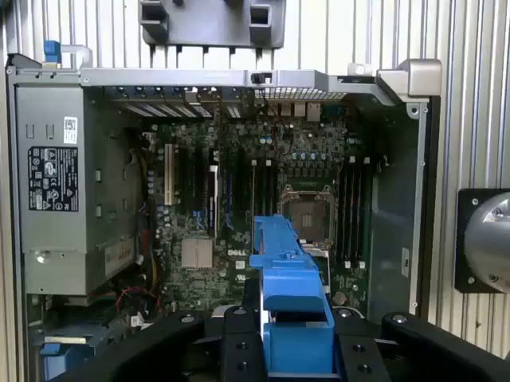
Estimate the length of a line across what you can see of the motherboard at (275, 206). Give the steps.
Actual size ~ 31.5 cm
Opposite edges: (150, 205), (369, 208)
Size in the image = sqrt((369 - 150)**2 + (208 - 205)**2) = 219 px
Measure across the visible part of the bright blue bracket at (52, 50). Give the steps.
Actual size ~ 2.0 cm
Opposite edges: (52, 40), (52, 62)
Size in the image = 62 - 40 = 22 px
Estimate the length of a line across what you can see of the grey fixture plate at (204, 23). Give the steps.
Actual size ~ 19.6 cm
Opposite edges: (141, 24), (284, 24)
Size in the image = 284 - 141 = 143 px
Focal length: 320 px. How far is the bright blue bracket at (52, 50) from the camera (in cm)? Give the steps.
Distance = focal length * actual size / size in the image = 320 * 2.0 / 22 = 29.1 cm
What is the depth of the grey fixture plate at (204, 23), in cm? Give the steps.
Distance = focal length * actual size / size in the image = 320 * 19.6 / 143 = 43.9 cm
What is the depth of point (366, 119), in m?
0.446
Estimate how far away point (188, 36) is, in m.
0.450
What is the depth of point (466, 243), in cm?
46.8
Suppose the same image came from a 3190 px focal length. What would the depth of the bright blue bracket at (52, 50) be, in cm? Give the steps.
Distance = focal length * actual size / size in the image = 3190 * 2.0 / 22 = 290.0 cm
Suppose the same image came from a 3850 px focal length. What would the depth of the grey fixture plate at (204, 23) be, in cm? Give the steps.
Distance = focal length * actual size / size in the image = 3850 * 19.6 / 143 = 527.7 cm
